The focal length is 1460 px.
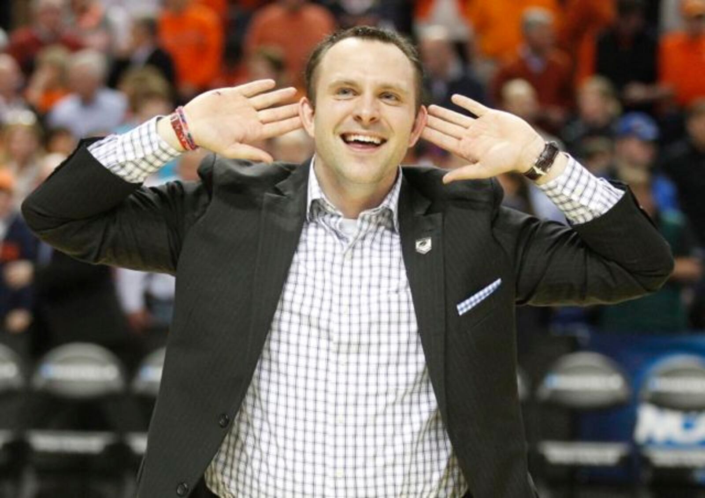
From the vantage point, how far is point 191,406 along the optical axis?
4.05 meters

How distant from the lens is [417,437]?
13.4 ft

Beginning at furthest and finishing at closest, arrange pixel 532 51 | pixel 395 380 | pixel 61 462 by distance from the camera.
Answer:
1. pixel 532 51
2. pixel 61 462
3. pixel 395 380

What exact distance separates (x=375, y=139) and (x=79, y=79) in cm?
794

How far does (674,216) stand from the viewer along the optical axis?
30.5 ft

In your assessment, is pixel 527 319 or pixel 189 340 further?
pixel 527 319

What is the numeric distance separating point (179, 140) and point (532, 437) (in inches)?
185

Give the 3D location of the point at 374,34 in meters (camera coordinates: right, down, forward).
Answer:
(0.06, -0.62, 4.20)

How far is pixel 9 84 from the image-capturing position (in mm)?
12109

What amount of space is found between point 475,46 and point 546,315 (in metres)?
4.87

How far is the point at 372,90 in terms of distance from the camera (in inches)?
163

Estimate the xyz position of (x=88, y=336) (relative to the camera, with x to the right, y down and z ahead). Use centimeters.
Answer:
(-158, 53, 873)

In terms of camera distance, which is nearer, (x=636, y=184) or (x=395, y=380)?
(x=395, y=380)

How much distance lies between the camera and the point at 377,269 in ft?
13.7

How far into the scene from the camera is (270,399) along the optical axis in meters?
4.09

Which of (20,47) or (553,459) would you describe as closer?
(553,459)

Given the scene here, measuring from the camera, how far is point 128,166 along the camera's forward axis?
410cm

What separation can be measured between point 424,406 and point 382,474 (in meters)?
0.22

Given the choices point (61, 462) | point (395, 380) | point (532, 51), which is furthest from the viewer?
point (532, 51)

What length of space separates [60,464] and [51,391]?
1.39ft

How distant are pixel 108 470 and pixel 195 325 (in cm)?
458

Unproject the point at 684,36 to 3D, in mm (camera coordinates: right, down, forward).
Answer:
(2877, -1842, 12664)

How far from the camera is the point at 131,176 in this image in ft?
13.5
